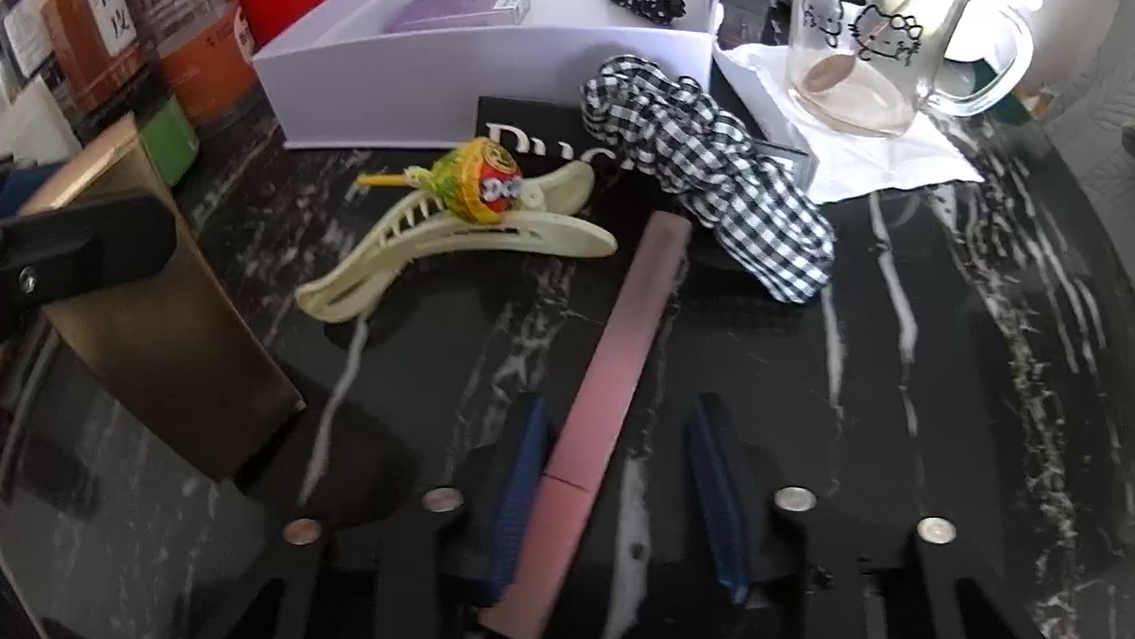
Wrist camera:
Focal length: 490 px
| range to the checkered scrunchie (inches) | 5.1 |
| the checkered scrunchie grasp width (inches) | 1.1 |
